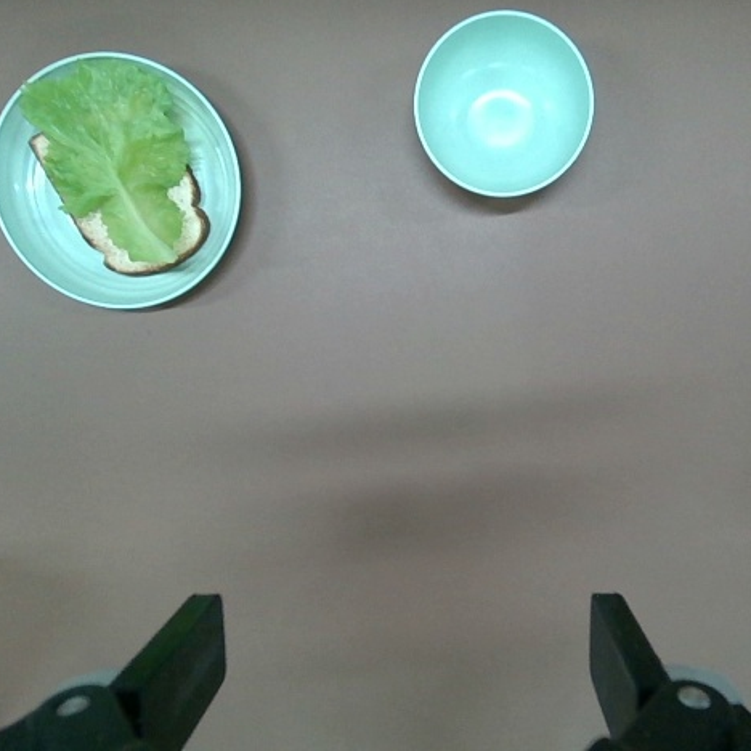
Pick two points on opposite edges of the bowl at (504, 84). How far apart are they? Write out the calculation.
Real size ~ 13.5 cm
Opposite edges: (414, 103), (592, 103)
Apparent size = 592 - 414 = 178 px
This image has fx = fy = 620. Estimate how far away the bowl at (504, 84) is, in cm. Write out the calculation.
Depth = focal length * real size / apparent size = 620 * 13.5 / 178 = 47.0 cm
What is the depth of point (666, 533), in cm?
56.8
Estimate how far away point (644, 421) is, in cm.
55.3
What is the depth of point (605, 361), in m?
0.545
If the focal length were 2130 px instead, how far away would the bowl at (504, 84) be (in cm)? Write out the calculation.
Depth = focal length * real size / apparent size = 2130 * 13.5 / 178 = 161.5 cm
